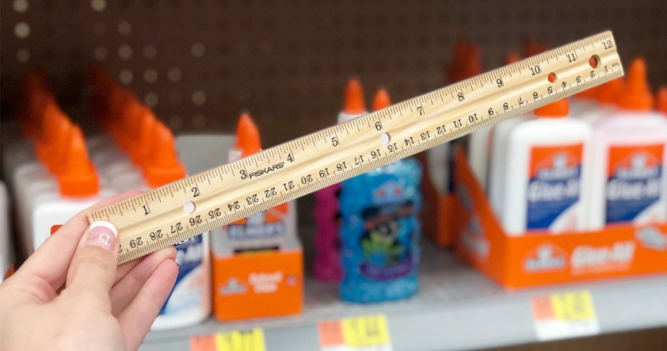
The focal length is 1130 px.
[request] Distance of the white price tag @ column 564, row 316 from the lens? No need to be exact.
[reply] 80 cm
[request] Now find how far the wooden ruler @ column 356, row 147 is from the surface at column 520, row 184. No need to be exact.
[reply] 16 cm
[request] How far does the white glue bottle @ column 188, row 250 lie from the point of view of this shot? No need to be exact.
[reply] 75 cm
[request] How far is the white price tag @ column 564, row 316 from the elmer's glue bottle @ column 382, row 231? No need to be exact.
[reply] 14 cm
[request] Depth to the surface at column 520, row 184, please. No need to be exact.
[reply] 80 cm
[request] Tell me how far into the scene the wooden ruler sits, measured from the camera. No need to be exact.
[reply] 69 cm
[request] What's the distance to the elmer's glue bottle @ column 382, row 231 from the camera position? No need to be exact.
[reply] 79 cm
